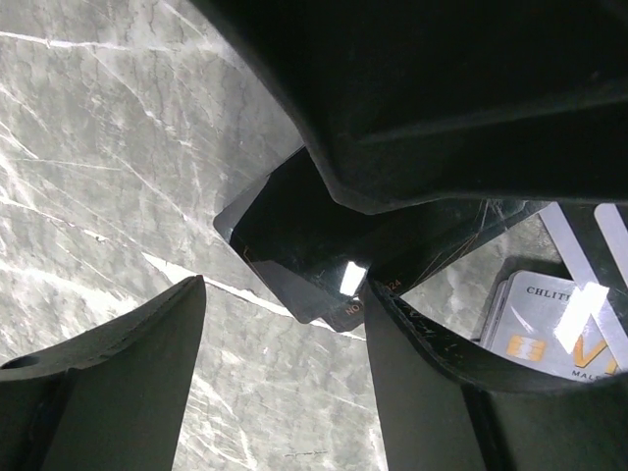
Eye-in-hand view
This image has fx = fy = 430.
do i go right to grab the grey-white credit card @ column 543, row 334?
A: Yes
B: No
A
Guess how far the grey-white credit card @ column 543, row 334 is from the lens.
A: 263 mm
B: 141 mm
B
